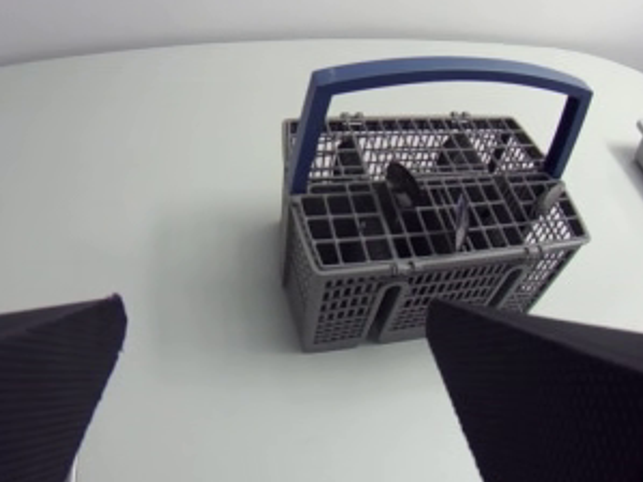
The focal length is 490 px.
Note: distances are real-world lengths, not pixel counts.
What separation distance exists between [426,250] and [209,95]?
38.5 cm

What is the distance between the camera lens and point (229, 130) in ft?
1.777

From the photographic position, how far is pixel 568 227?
34.1 centimetres

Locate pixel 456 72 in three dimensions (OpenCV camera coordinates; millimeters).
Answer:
(83, -99, 272)

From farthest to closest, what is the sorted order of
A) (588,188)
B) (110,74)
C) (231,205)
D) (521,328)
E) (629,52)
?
(629,52)
(110,74)
(588,188)
(231,205)
(521,328)

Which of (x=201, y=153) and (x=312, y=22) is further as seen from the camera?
(x=312, y=22)

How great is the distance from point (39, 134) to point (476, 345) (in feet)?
1.870

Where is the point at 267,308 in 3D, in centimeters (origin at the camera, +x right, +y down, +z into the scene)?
(-4.5, 5.7, 40.7)

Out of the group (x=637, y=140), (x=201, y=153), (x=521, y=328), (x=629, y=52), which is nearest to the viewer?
(x=521, y=328)

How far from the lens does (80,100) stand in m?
0.553

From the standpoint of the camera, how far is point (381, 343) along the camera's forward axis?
1.299ft

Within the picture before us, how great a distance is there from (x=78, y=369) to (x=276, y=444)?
0.284m

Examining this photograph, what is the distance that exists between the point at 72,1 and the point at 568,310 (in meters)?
0.726

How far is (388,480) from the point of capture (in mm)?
327

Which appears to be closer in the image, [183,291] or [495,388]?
[495,388]

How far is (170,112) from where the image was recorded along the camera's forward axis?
0.551 m

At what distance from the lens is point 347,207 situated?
1.089 feet

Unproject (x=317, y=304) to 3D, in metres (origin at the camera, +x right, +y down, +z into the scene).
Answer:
(-0.003, 0.042, 0.323)

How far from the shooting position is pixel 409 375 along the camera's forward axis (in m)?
0.382

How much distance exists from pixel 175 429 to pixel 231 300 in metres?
0.122

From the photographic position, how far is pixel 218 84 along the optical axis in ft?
1.958

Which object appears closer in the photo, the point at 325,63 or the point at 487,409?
the point at 487,409

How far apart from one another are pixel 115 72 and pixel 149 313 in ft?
1.255
